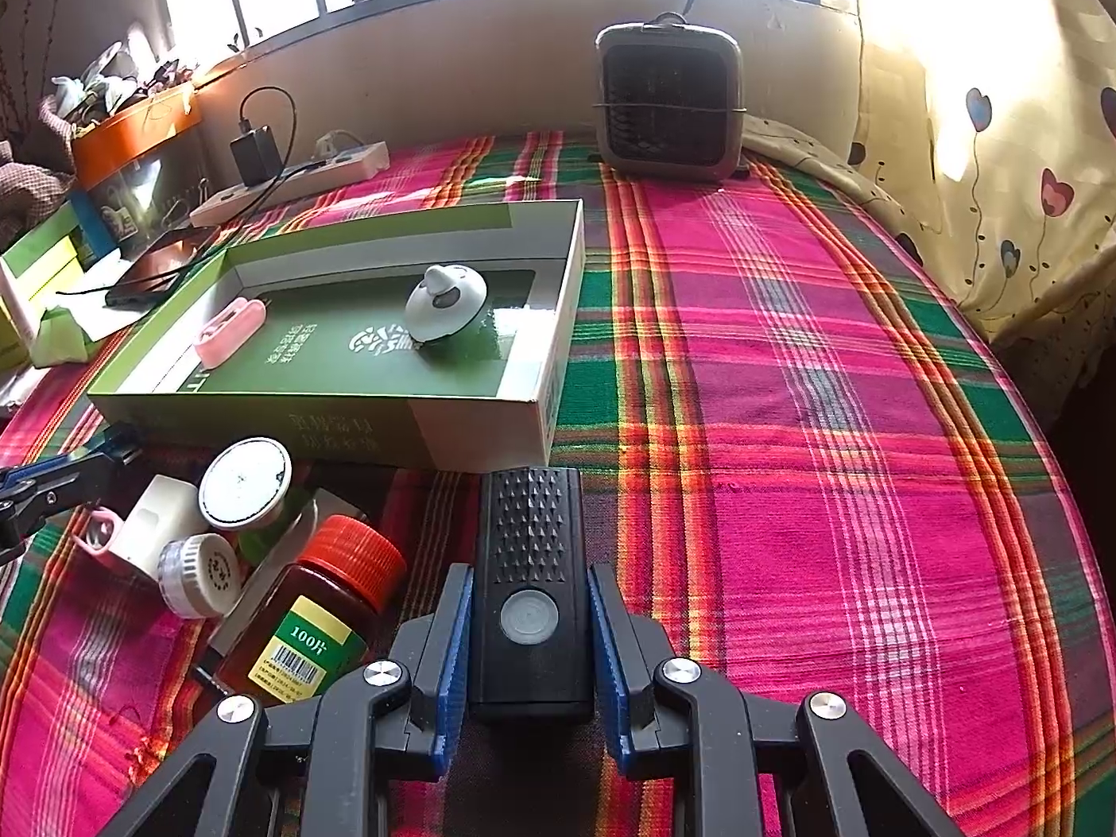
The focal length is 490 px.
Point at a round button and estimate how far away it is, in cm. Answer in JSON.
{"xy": [529, 618], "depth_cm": 10.8}
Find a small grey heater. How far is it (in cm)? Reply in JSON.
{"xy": [668, 101], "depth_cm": 28.4}
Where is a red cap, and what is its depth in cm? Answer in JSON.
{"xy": [356, 558], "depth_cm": 11.8}
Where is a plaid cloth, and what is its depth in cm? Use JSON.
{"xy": [806, 440], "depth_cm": 15.6}
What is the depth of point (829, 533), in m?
0.131
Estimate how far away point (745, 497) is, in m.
0.145
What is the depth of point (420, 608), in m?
0.135
